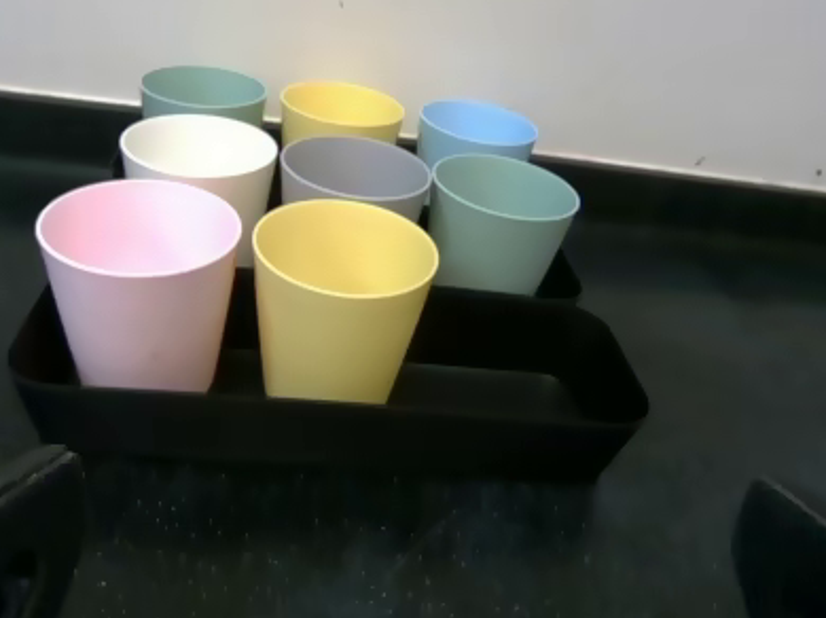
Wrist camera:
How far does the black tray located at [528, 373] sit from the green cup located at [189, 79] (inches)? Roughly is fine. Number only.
11
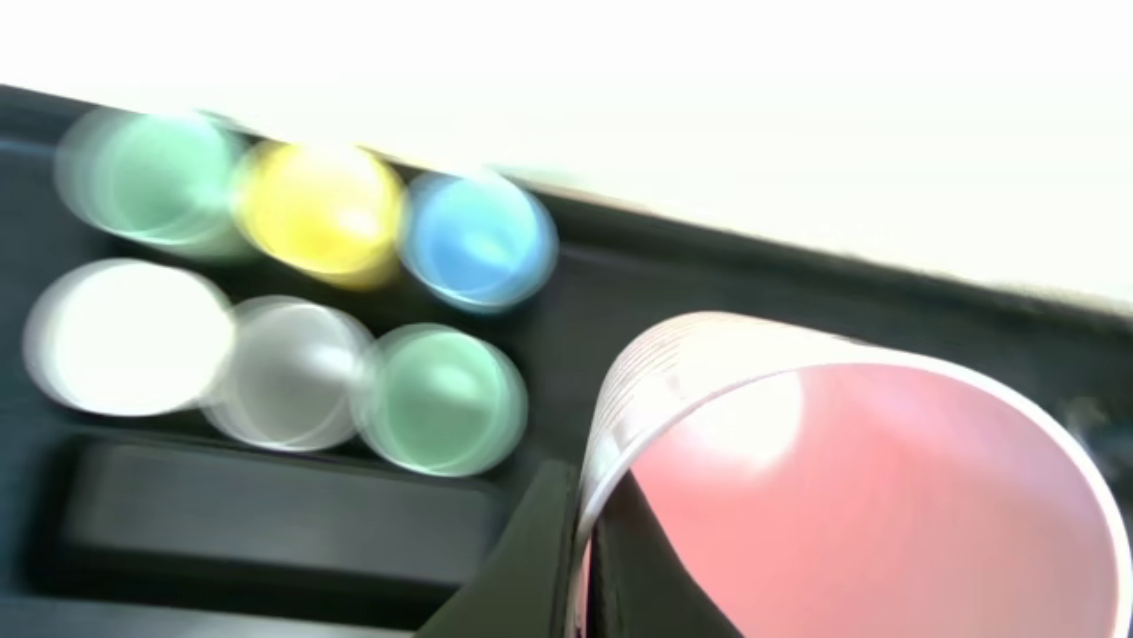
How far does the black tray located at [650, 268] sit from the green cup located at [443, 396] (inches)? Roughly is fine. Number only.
7
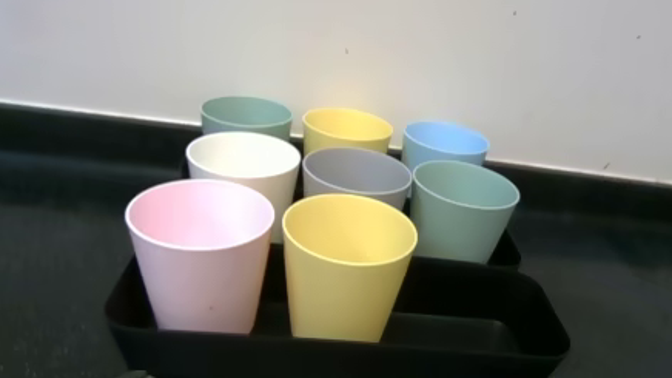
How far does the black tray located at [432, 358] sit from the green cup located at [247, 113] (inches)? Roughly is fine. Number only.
11
